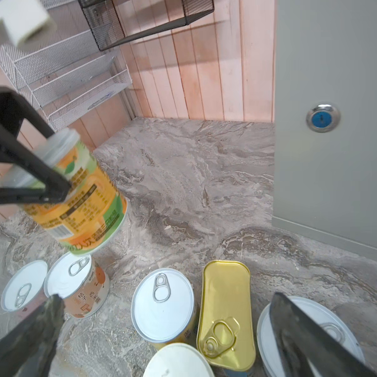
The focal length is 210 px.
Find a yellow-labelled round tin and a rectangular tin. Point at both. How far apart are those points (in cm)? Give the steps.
Yellow-labelled round tin: pixel (163, 303), depth ≈ 23.7 cm
Rectangular tin: pixel (225, 313), depth ≈ 22.1 cm
Offset across the image ≈ 6.6 cm
Depth offset = 23.7 - 22.1 = 1.6 cm
Total distance = sqrt(offset across the image^2 + depth offset^2) = sqrt(6.6^2 + 1.6^2) = 6.8 cm
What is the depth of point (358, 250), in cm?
26.1
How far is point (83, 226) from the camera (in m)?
0.18
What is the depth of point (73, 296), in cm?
28.9
